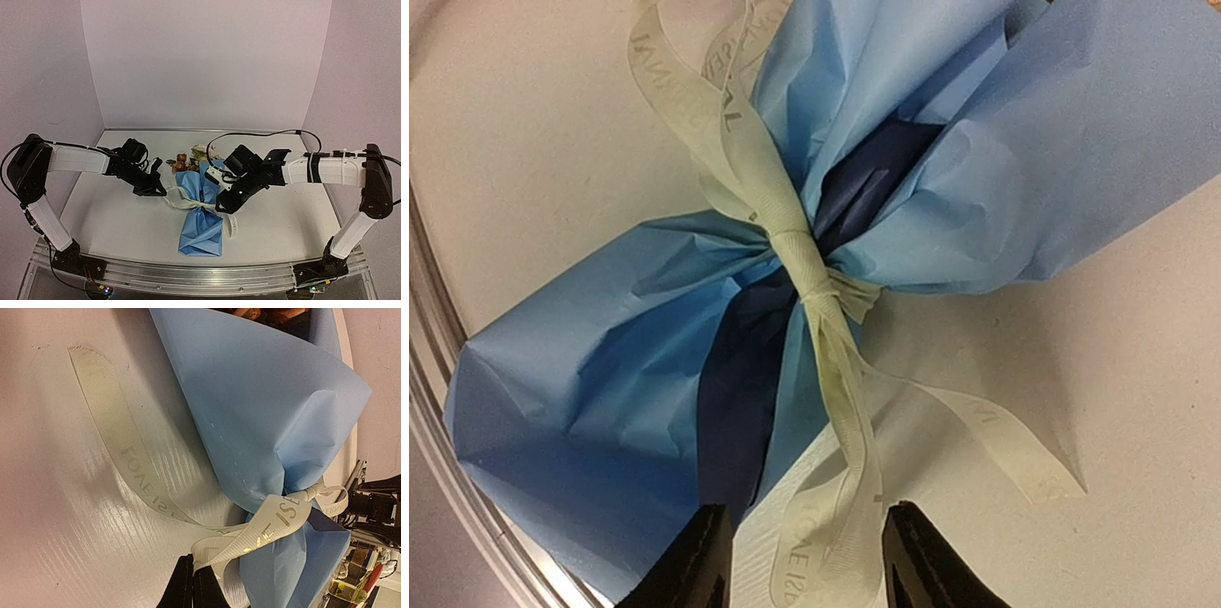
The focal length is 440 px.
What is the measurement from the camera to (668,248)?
0.457 feet

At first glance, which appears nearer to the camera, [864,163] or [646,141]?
[864,163]

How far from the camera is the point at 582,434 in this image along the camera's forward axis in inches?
5.87

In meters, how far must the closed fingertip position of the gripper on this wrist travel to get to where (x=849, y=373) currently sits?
0.05

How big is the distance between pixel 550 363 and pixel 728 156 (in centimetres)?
9.8

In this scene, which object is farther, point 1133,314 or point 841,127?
point 1133,314

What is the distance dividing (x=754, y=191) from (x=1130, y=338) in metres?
0.18

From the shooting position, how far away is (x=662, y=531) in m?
0.12

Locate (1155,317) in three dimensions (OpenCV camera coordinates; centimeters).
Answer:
(17.1, 0.6, 16.7)

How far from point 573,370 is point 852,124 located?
12.5cm

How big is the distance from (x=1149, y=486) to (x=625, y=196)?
0.31 meters

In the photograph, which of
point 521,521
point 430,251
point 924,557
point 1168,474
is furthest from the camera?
point 430,251

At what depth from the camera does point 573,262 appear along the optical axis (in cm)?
21.3

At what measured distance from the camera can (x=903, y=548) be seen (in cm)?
8.1

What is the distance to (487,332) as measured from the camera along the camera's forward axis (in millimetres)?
142

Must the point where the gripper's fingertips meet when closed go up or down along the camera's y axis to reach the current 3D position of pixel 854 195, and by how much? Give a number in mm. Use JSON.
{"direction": "up", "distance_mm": 84}

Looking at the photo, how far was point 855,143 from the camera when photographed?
0.410 ft

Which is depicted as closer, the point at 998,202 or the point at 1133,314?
the point at 998,202

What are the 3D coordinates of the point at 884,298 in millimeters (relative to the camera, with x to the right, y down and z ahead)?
(35, -3, 188)

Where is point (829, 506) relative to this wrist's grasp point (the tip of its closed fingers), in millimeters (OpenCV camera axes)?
(8, 36, 80)

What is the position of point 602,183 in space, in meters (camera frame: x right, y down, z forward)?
(-0.109, -0.065, 0.211)

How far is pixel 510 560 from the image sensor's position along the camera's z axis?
0.21 metres

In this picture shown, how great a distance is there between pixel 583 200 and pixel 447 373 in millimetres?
154

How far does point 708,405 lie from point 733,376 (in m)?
0.01

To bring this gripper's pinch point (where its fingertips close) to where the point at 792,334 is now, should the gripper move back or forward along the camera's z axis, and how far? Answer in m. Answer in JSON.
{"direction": "forward", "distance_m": 0.046}

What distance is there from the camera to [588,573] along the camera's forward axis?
0.355 ft

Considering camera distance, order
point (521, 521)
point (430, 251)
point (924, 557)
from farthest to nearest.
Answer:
1. point (430, 251)
2. point (521, 521)
3. point (924, 557)
